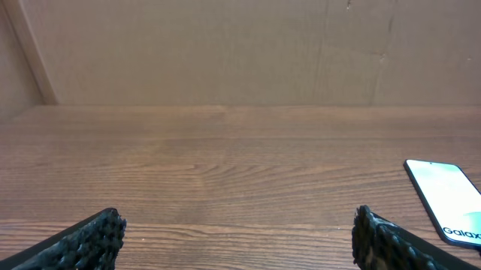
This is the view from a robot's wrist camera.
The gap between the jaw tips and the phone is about 37 cm.
